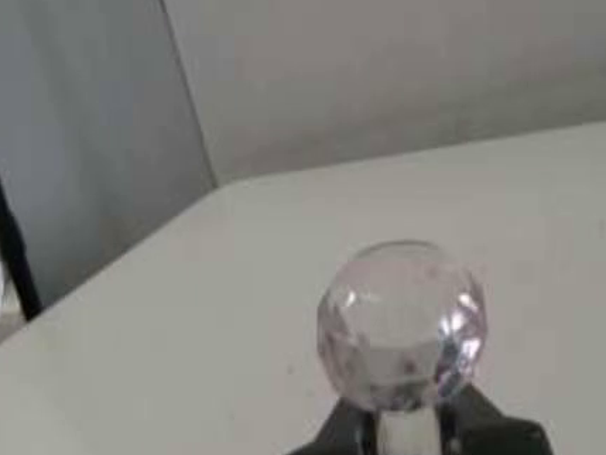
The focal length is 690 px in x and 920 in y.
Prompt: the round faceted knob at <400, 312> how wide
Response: 26 mm.

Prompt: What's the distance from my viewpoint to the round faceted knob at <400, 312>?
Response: 106 mm.

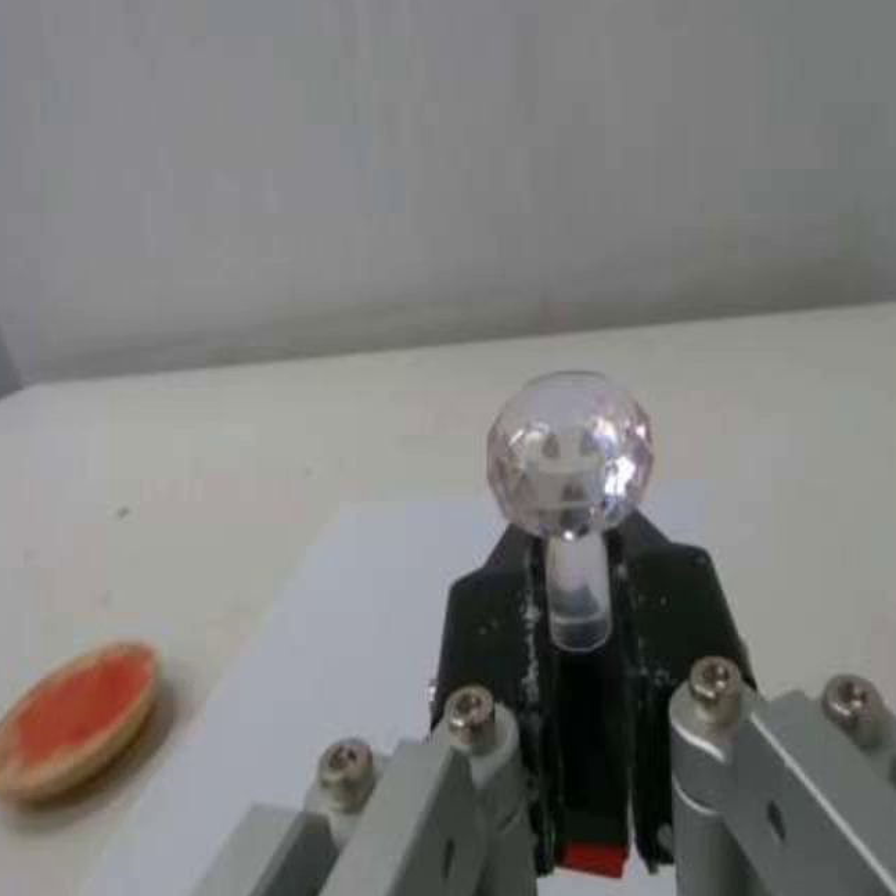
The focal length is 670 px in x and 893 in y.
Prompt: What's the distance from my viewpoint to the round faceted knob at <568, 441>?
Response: 107 mm.

